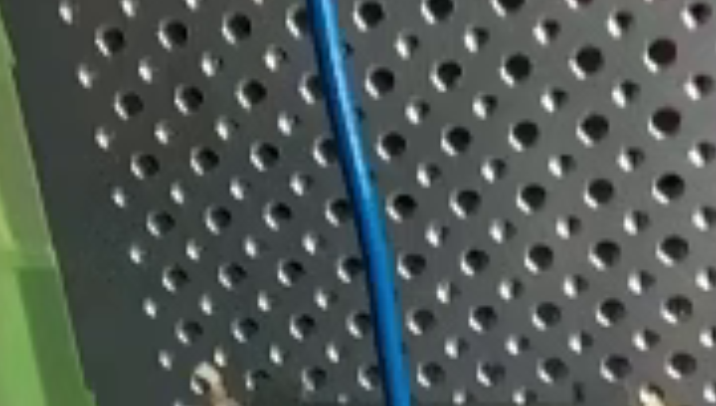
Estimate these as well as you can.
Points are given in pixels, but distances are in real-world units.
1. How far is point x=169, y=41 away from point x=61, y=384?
0.13 meters
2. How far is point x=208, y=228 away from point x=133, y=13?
0.07 meters
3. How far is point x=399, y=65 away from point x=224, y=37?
0.05 meters
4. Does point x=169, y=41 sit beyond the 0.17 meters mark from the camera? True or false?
true
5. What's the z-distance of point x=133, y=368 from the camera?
0.41 meters
